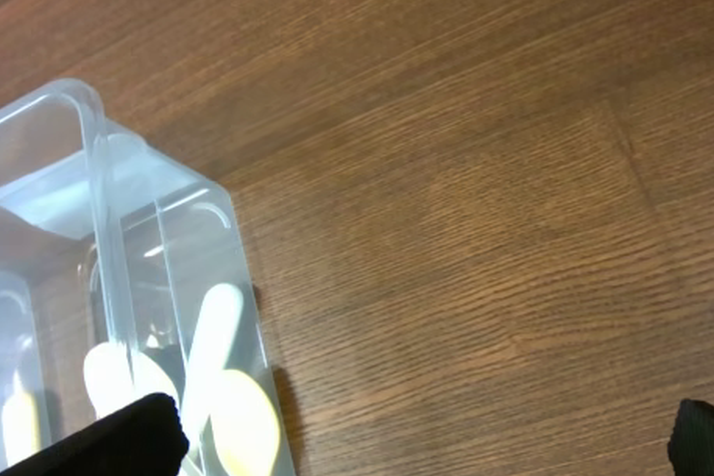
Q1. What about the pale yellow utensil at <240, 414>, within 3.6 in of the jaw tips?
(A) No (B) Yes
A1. (A) No

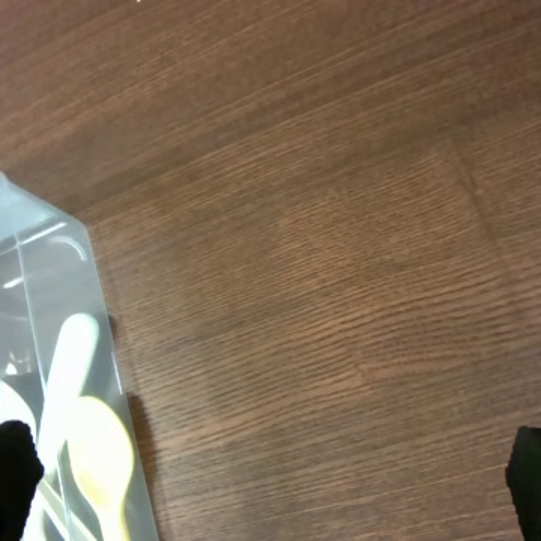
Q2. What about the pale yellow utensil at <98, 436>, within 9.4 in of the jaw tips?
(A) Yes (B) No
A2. (A) Yes

